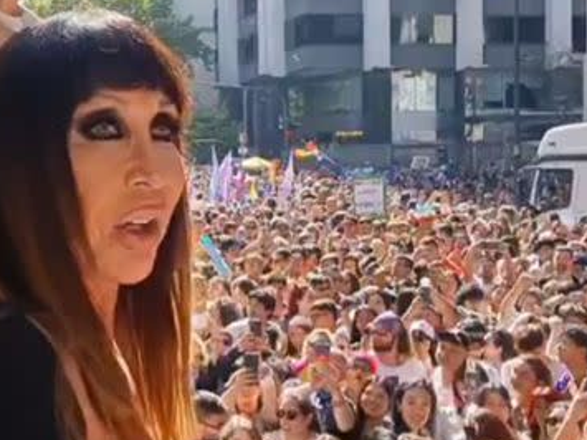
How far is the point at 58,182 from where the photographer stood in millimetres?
1494

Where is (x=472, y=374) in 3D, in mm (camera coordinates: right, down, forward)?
(962, 834, 6876)

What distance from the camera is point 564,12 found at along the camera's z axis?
54.8 meters

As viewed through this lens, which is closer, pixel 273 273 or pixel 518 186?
pixel 273 273

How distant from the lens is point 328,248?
43.2 ft

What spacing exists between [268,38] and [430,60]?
9.56 m

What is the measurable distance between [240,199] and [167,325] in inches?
823

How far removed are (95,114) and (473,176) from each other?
33482 mm

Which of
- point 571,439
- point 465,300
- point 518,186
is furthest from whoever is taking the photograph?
point 518,186

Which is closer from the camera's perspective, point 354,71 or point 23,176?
point 23,176

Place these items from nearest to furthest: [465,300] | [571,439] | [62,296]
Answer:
[62,296] → [571,439] → [465,300]

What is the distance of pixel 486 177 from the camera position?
32363mm

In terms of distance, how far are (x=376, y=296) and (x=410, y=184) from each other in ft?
80.3

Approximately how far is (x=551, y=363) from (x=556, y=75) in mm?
49096

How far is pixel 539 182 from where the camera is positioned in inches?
775

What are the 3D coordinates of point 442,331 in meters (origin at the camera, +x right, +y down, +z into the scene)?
(0.90, 0.68, 7.77)

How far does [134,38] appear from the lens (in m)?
1.59

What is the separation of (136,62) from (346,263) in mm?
10074

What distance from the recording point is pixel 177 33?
68276mm

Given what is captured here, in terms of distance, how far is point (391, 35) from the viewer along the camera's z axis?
55.5m

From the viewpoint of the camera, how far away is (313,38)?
5648 centimetres

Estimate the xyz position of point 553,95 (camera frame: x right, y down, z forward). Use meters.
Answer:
(11.30, -5.45, 55.15)

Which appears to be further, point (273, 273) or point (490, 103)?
point (490, 103)
